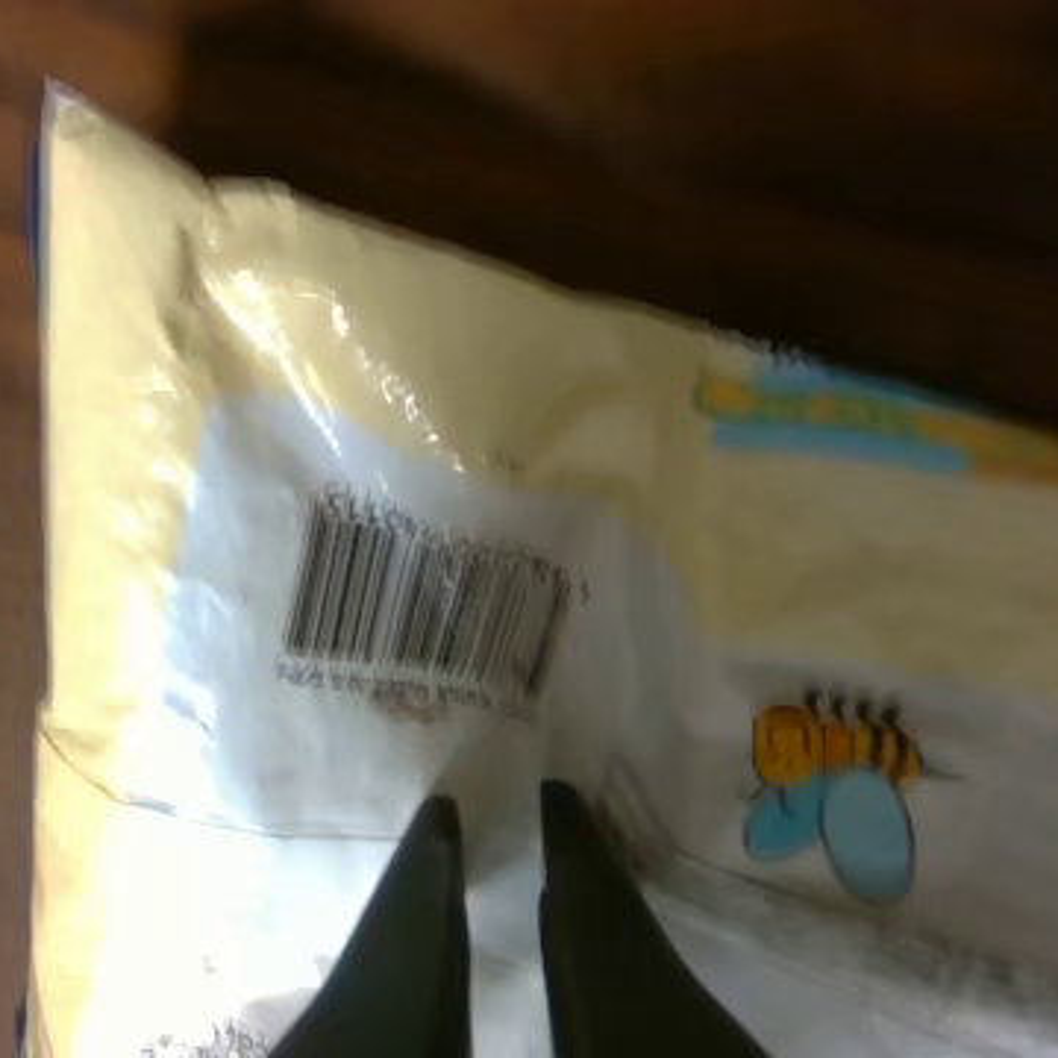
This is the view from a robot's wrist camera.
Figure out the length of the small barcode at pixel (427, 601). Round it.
Around 1 inch.
